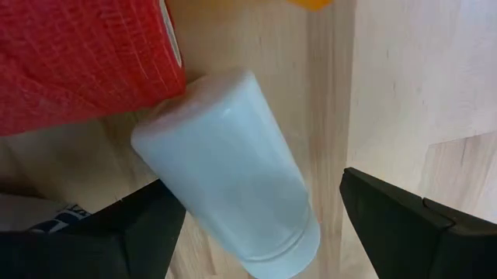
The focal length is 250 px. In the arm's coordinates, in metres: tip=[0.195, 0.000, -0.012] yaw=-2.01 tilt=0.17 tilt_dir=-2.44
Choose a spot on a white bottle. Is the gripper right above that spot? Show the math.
White bottle: pixel (234, 170)
Going straight down, the gripper lands at: (271, 181)
Error right in the picture ≈ -0.018 m
Error up in the picture ≈ 0.022 m
Picture right, in the arm's axes = (cos(yaw), sin(yaw)) = (cos(-2.01), sin(-2.01)) = (-0.425, -0.905)
Picture up, in the arm's axes = (-sin(yaw), cos(yaw)) = (0.905, -0.425)
Move = error right × picture right + error up × picture up = -0.018 × (-0.425, -0.905) + 0.022 × (0.905, -0.425) = (0.028, 0.007) m
Target = tip + move = (0.195, 0.000) + (0.028, 0.007) = (0.223, 0.007) m
Distance to move = √(0.028² + 0.007²) = 0.029 m
Lined up (within 0.02 m)? 0.029 ≥ 0.02, so no
